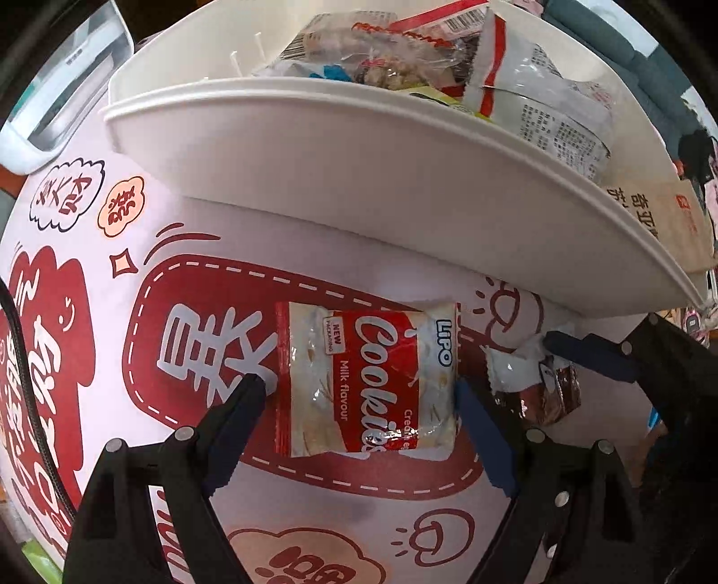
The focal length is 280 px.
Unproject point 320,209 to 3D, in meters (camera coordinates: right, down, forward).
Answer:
(-0.016, -0.041, 0.113)

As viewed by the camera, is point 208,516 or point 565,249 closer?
point 208,516

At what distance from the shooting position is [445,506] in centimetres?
10.9

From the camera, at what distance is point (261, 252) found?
0.429 ft

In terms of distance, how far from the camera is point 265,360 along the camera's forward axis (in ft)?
0.396

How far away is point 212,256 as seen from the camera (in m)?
0.129

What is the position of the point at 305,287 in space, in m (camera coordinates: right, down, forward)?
(-0.024, -0.008, 0.128)

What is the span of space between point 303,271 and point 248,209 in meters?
0.049

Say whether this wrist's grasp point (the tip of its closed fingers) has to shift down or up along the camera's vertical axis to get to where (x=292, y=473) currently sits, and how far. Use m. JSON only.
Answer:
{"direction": "down", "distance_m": 0.045}

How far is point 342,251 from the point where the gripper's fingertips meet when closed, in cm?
6.1

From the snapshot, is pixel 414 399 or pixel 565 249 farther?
pixel 414 399

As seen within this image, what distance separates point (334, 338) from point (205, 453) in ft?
0.225

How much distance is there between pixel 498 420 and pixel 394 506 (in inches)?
2.88

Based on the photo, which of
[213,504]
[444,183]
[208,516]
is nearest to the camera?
[208,516]

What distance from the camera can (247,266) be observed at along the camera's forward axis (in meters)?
0.129

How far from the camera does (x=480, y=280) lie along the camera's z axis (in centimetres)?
13.3

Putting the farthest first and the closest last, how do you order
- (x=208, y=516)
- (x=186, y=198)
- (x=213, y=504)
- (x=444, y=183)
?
(x=186, y=198), (x=213, y=504), (x=444, y=183), (x=208, y=516)

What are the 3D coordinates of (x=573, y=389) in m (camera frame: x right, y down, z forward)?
(0.123, 0.048, 0.115)

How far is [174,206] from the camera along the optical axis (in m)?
0.135

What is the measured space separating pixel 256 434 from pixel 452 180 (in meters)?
0.128

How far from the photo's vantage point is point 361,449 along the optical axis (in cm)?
11.0

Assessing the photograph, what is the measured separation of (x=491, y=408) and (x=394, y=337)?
50 mm

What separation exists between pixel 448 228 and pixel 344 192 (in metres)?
0.041

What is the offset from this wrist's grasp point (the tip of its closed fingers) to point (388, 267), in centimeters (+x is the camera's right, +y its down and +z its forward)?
(1.6, -5.3, 0.1)

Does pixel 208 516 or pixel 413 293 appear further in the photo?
pixel 413 293

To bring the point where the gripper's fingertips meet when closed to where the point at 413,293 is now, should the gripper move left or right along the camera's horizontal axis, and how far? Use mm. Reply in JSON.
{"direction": "right", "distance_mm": 27}

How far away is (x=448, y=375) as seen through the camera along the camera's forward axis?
0.115 m
